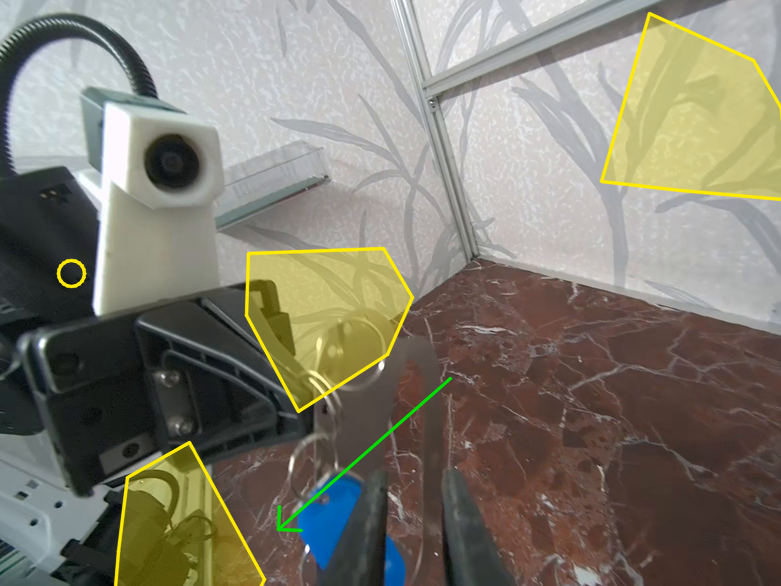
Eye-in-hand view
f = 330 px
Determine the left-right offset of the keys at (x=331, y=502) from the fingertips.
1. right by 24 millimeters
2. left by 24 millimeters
2
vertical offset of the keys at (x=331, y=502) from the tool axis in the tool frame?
down by 13 millimeters
